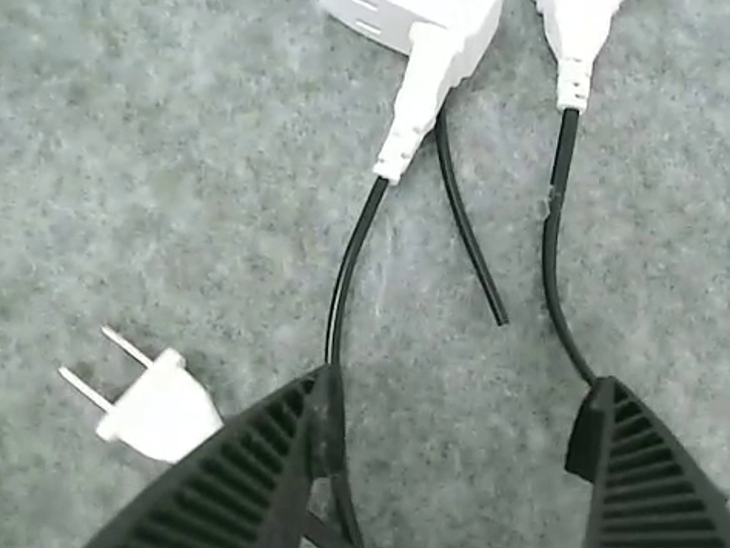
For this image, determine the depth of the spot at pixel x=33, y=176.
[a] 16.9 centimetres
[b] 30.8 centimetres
a

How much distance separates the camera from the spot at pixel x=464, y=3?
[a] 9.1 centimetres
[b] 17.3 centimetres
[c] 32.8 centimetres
b

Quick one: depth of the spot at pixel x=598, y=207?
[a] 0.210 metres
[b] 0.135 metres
a

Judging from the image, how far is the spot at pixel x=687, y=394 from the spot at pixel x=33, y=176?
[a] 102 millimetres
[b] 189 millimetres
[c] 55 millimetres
b

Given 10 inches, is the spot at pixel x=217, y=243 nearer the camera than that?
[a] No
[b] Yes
b

